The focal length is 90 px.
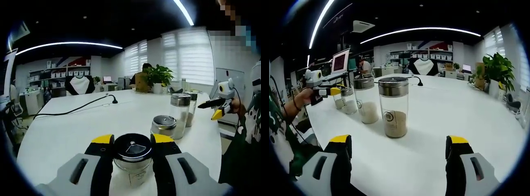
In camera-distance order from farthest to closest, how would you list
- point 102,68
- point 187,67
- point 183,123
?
1. point 102,68
2. point 187,67
3. point 183,123

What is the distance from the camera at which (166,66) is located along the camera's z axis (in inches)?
96.82

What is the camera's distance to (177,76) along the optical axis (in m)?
2.246

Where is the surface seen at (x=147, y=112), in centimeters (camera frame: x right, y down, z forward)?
(7.0, 7.5, 40.8)

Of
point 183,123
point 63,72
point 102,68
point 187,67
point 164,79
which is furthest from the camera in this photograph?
point 102,68

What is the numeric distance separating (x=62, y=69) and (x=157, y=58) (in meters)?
4.707

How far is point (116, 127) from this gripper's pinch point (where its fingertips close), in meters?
0.163

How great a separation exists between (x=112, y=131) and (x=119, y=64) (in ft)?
15.515

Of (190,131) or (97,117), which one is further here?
(97,117)

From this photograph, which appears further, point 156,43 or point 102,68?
point 102,68

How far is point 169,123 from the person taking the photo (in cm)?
12.7

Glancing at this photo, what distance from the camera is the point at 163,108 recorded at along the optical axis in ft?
1.522

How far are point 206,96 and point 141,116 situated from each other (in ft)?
3.618

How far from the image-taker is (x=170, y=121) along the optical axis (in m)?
0.131

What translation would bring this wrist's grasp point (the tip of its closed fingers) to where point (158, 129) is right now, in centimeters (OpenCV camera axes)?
(4.2, 0.1, 0.2)

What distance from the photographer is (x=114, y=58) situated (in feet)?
15.932

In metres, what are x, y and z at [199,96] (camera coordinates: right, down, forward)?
(0.864, -0.005, 0.877)

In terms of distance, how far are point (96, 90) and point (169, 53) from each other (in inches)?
102.57

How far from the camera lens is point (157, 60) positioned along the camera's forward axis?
269.3cm

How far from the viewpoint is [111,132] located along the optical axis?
239mm

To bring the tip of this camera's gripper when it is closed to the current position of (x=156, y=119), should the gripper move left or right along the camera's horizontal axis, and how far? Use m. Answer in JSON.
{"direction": "right", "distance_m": 0.042}

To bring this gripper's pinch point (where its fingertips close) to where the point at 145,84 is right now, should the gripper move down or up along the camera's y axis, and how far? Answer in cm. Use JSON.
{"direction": "up", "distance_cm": 19.6}

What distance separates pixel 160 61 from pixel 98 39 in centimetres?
285.5

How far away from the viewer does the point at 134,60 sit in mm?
3597

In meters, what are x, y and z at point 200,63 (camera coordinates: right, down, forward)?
(1.780, -0.900, 1.629)

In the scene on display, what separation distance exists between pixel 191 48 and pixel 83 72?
196.43 inches

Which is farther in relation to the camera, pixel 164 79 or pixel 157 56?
pixel 157 56
